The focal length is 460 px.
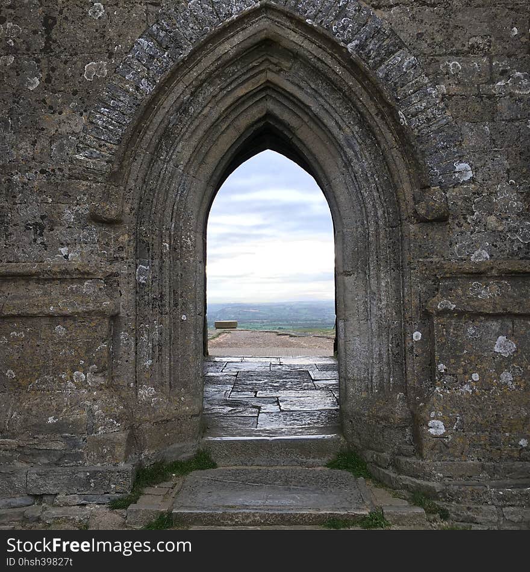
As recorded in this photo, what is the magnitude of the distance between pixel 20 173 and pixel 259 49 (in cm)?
229

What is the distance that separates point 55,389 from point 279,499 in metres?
1.97

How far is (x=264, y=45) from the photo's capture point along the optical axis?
402cm

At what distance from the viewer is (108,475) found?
359cm

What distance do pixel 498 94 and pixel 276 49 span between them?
1899 millimetres

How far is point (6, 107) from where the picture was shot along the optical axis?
3.80m

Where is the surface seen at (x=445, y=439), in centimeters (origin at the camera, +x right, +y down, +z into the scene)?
(141, 121, 361)

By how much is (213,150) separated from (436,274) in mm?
2244

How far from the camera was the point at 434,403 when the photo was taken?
11.9 feet

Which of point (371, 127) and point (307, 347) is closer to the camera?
point (371, 127)

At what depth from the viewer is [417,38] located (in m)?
3.83

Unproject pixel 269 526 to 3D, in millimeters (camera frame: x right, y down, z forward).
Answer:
(32, 1701, 3252)

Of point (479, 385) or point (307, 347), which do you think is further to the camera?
point (307, 347)

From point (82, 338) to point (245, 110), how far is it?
248 cm

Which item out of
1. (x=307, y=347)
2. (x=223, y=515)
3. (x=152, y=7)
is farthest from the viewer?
(x=307, y=347)

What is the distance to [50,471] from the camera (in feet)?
11.8

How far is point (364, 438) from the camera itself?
399 cm

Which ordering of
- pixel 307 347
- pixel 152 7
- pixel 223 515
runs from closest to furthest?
pixel 223 515 → pixel 152 7 → pixel 307 347

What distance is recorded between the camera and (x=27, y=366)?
371 centimetres

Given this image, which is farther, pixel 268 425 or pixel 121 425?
pixel 268 425

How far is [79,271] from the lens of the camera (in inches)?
146

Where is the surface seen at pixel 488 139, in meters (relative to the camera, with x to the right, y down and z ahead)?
(1.82, -1.19, 3.74)

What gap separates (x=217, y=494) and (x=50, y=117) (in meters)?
3.33
